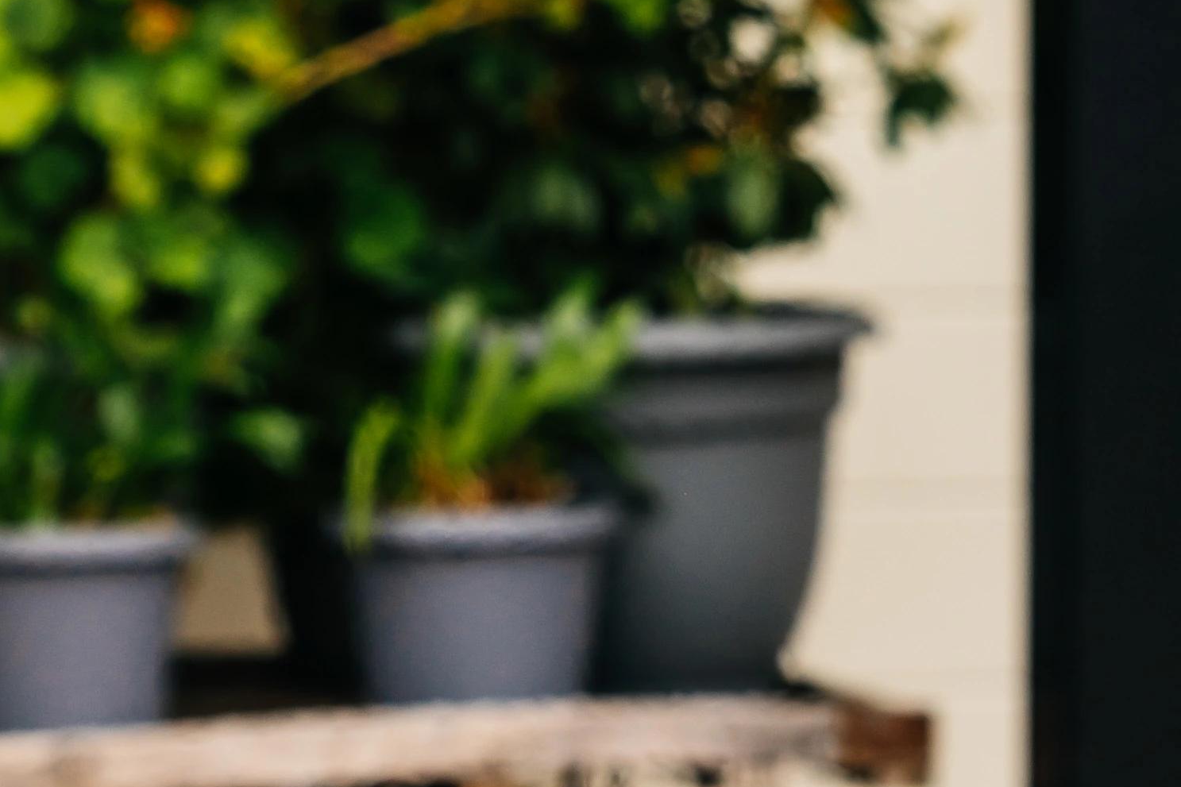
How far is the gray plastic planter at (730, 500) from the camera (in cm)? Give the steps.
Edge pixels: (752, 308), (662, 694)
True size: about 31.8 cm
Size in pixels = sqrt((752 - 662)^2 + (694 - 308)^2) = 396 px
Focal length: about 7930 px
Distance from the camera = focal length * true size / size in pixels = 7930 * 31.8 / 396 = 636.8 cm
